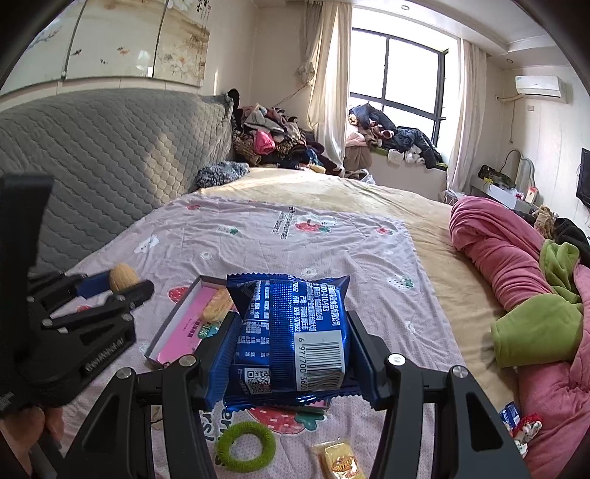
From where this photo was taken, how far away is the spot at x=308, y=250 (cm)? 62.8
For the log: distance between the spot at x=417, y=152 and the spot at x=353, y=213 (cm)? 212.3
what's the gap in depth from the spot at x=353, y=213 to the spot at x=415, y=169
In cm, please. 142.5
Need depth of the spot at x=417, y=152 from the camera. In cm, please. 224.1
